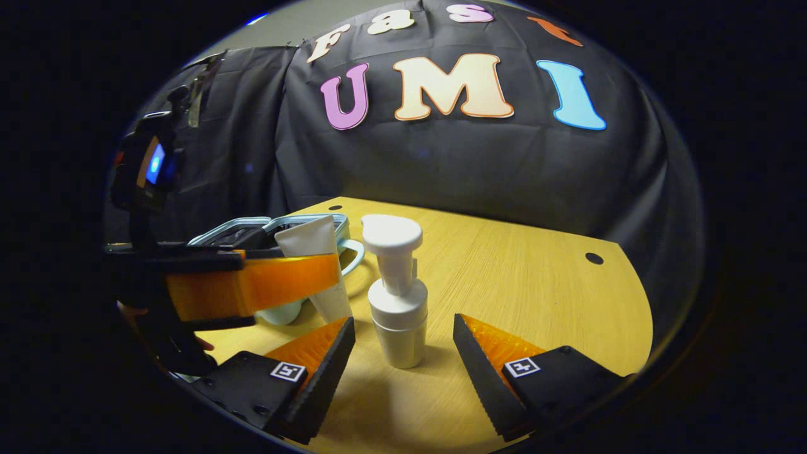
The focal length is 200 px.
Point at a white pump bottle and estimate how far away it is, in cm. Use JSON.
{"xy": [397, 296], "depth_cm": 13.5}
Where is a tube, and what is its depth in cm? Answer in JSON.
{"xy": [312, 241], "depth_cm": 17.2}
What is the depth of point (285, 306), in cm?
24.1
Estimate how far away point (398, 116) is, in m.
0.57
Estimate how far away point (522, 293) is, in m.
0.28
